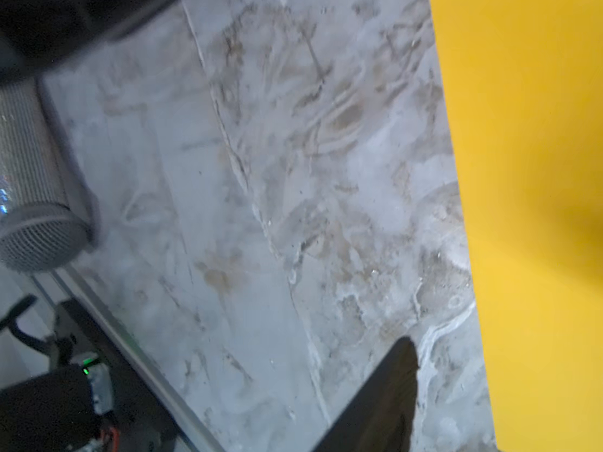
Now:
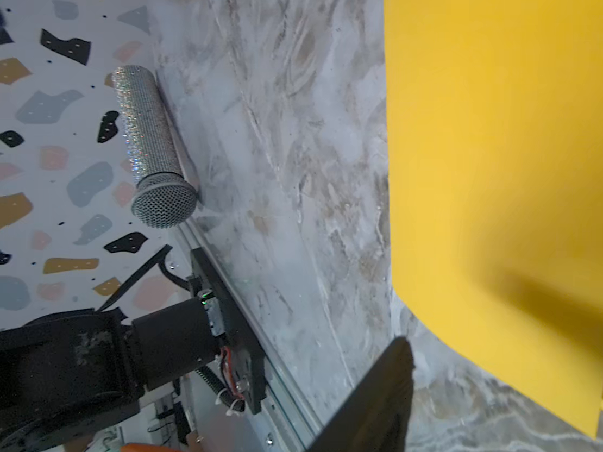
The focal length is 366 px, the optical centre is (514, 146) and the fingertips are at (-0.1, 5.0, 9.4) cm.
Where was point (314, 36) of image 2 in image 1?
[363, 110]
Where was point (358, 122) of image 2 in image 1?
[408, 198]
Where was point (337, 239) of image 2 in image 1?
[351, 304]
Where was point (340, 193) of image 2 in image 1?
[367, 259]
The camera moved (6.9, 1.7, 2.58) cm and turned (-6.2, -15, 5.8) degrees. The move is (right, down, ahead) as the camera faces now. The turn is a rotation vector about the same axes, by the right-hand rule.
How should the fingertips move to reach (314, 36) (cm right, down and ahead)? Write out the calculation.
Same point in image 1: (363, 110)
Lens distortion: small
Corrected for the turn = (363, 110) rotated by (6.2, 15, -5.8) degrees = (460, 83)
Disparity in x = 460 − 314 = 146 px
Pixels from centre = 460 − 514 = -54 px
Depth = (focal length × move right − pixels from centre × move ahead) / disparity = (366 × 6.9 − (-54) × 2.58) / 146 = (2525.4 − (-139.32)) / 146 = 2664.72 / 146 = 18.3 cm
Right of the camera ≈ -10.0 cm
Down from the camera ≈ -5.1 cm
Offset = (right, down, depth) − fingertips = (-10.0, -5.1, 18.3) − (-0.1, 5.0, 9.4) = (-9.9, -10.1, 8.9) cm
Would closing now pinch that exact spot? no
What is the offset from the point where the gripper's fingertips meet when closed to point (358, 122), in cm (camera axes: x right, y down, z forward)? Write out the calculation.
Same point in image 1: (408, 198)
Lens distortion: small
Corrected for the turn = (408, 198) rotated by (6.2, 15, -5.8) degrees = (511, 162)
Disparity in x = 511 − 358 = 153 px
Pixels from centre = 511 − 514 = -3 px
Depth = (focal length × move right − pixels from centre × move ahead) / disparity = (366 × 6.9 − (-3) × 2.58) / 153 = (2525.4 − (-7.74)) / 153 = 2533.14 / 153 = 16.6 cm
Right of the camera = (x − centre x) × depth / focal length = (358 − 514) × 16.6 / 366 = -7.1 cm
Down from the camera = (y − centre y) × depth / focal length = (122 − 146) × 16.6 / 366 = -1.1 cm
Offset = (right, down, depth) − fingertips = (-7.1, -1.1, 16.6) − (-0.1, 5.0, 9.4) = (-7.0, -6.1, 7.2) cm
Would closing now pinch that exact spot? no
